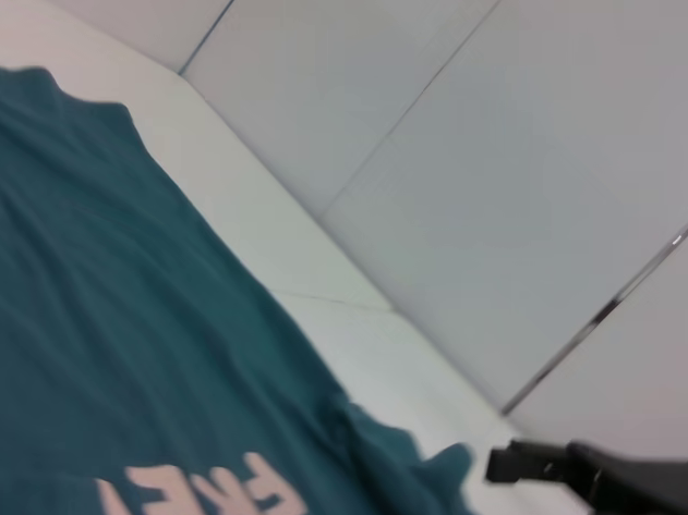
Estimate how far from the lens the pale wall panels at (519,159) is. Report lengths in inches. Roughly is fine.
34 in.
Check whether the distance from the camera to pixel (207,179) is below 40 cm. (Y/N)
N.
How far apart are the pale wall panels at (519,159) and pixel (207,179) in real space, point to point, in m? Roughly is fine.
0.40 m.
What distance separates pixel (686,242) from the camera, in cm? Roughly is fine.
78 cm.
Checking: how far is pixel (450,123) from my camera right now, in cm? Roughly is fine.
92 cm.
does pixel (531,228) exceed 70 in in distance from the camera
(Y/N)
N.
